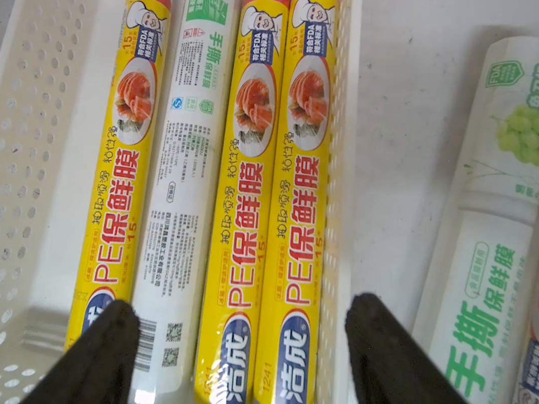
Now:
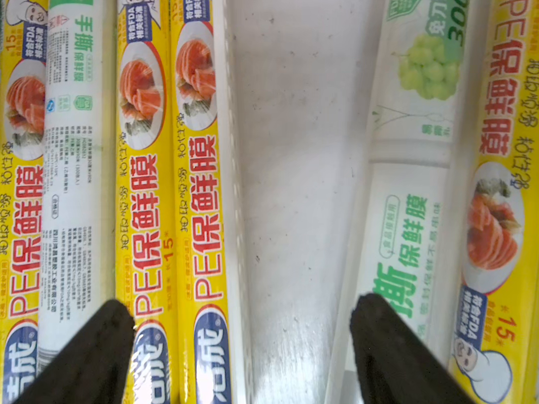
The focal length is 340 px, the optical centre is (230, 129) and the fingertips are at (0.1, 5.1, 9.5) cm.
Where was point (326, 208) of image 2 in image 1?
[402, 243]
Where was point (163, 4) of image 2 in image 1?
[283, 36]
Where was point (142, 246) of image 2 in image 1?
[242, 243]
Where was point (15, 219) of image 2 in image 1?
[110, 195]
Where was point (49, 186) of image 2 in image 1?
[167, 172]
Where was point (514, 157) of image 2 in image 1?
out of view
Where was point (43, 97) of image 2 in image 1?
[150, 92]
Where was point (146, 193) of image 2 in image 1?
[251, 196]
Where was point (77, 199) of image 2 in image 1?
[191, 190]
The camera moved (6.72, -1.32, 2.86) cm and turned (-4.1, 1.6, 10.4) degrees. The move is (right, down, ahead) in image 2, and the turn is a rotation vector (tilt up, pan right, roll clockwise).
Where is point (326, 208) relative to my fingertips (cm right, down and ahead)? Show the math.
In image 1: (402, 243)
Lens distortion: small
Without the rotation = (402, 243) rotated by (4.1, -1.6, -10.4) degrees = (402, 185)
Disparity in x = 402 − 326 = 76 px
Pixels from centre = 402 − 230 = 172 px
Depth = (focal length × move right − pixels from centre × move ahead) ÷ disparity = (340 × 6.72 − 172 × 2.86) ÷ 76 = (2284.8 − 491.92) ÷ 76 = 1792.88 ÷ 76 = 23.6 cm
Right of the camera ≈ 6.6 cm
Down from the camera ≈ 5.1 cm
From the fingertips = (right, down, depth) − fingertips = (6.6, 5.1, 23.6) − (0.1, 5.1, 9.5) = (6.5, 0.0, 14.1) cm
If I closed now, would that point be between the fingertips? no
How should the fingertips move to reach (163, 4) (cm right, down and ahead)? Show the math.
In image 1: (283, 36)
Lens distortion: small
Without the rotation = (283, 36) rotated by (4.1, -1.6, -10.4) degrees = (254, 2)
Disparity in x = 254 − 163 = 91 px
Pixels from centre = 254 − 230 = 24 px
Depth = (focal length × move right − pixels from centre × move ahead) ÷ disparity = (340 × 6.72 − 24 × 2.86) ÷ 91 = (2284.8 − 68.64) ÷ 91 = 2216.16 ÷ 91 = 24.4 cm
Right of the camera ≈ -4.8 cm
Down from the camera ≈ -8.3 cm
From the fingertips = (right, down, depth) − fingertips = (-4.8, -8.3, 24.4) − (0.1, 5.1, 9.5) = (-4.9, -13.4, 14.9) cm
If I closed now, would that point be between the fingertips? no
